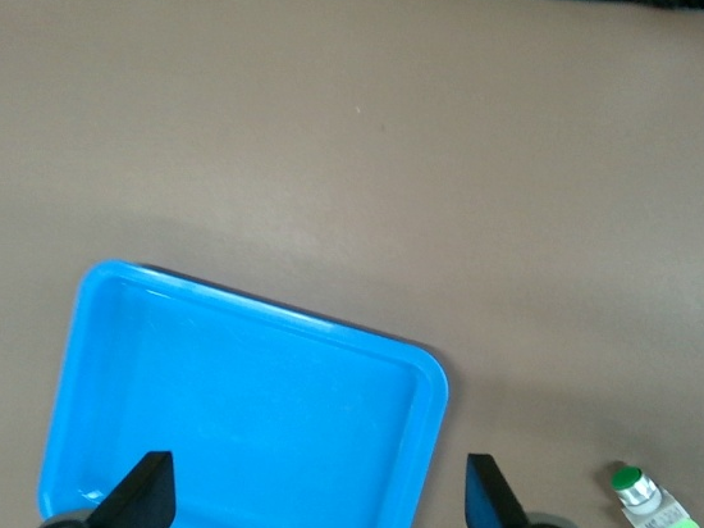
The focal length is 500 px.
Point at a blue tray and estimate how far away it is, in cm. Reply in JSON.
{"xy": [297, 419], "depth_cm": 43.7}
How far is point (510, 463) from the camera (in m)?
0.41
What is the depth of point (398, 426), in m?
0.42
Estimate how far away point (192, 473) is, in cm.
45.6
